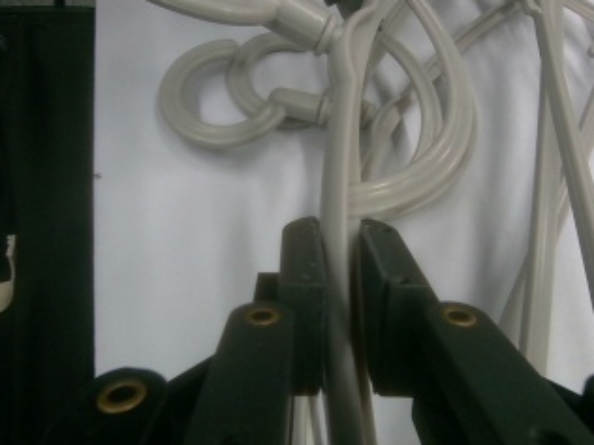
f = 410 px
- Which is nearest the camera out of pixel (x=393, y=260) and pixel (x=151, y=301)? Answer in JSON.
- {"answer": "pixel (x=393, y=260)"}
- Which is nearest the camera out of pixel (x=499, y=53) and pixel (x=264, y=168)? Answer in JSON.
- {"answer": "pixel (x=264, y=168)"}
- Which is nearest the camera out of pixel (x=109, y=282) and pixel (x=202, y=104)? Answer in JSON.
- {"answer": "pixel (x=109, y=282)"}
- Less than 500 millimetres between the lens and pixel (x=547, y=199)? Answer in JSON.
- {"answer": true}
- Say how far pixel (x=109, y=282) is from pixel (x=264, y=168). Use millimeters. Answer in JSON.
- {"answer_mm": 87}
